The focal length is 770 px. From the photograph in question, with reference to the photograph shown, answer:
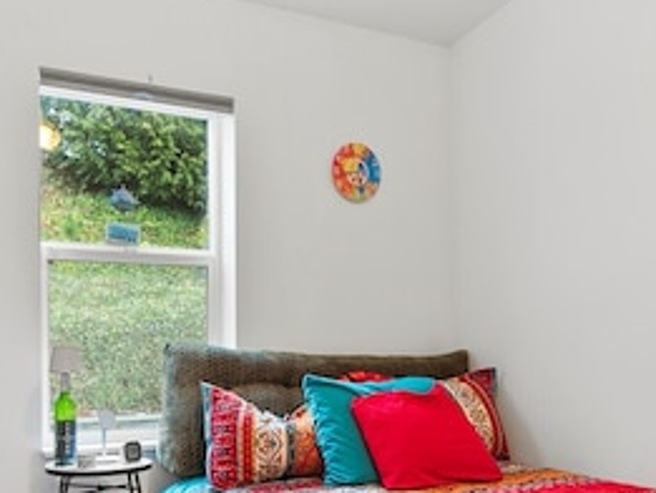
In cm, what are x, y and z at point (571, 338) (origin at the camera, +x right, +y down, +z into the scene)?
(100, 39, 316)

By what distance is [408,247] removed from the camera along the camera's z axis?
12.4 ft

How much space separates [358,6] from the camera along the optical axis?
142 inches

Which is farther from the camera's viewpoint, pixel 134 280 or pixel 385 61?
pixel 385 61

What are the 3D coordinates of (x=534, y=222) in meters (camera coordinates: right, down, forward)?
(0.89, -0.09, 3.41)

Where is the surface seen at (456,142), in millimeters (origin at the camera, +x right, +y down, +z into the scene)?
(636, -503, 3959)

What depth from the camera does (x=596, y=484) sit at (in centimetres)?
274

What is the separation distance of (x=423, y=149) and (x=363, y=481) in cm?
182

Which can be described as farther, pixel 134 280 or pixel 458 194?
pixel 458 194

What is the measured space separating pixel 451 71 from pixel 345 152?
785 mm

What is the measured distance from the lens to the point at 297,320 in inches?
136

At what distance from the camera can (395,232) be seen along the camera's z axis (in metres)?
3.76

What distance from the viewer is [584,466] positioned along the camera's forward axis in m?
3.05

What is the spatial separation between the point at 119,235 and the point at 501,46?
193 centimetres

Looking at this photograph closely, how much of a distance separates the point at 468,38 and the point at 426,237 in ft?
3.21

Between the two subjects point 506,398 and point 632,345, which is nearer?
point 632,345

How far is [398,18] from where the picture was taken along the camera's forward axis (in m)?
3.75

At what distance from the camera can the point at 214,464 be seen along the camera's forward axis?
2718 mm

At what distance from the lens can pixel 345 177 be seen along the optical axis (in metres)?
3.65

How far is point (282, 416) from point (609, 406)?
1.28 m

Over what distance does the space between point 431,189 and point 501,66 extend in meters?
0.65
